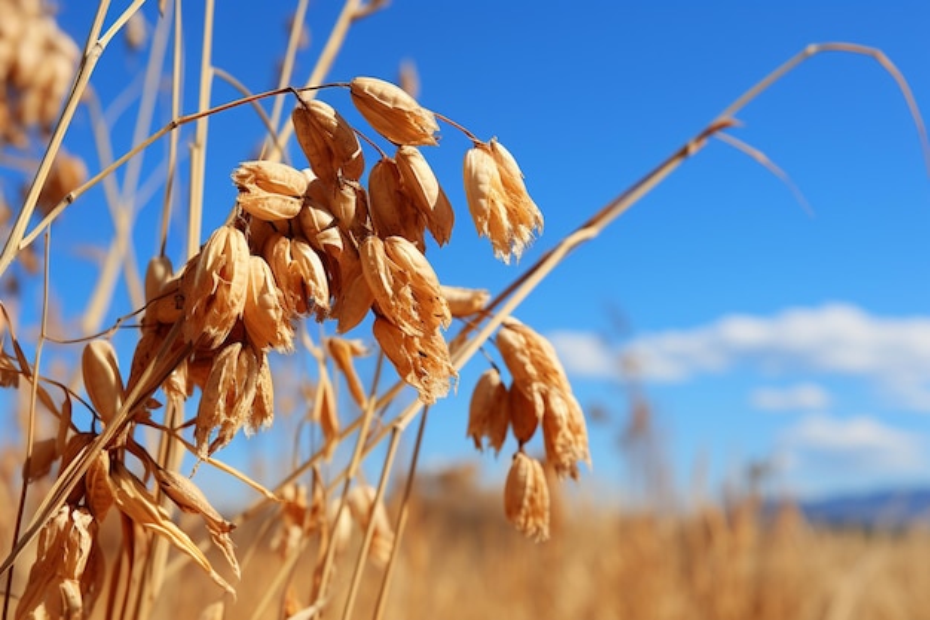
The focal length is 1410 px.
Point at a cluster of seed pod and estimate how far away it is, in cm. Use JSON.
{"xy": [330, 259], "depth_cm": 28.8}
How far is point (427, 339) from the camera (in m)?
0.282
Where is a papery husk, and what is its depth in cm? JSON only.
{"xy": [394, 112], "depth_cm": 28.8}
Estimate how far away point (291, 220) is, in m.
0.284
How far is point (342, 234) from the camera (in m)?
0.286
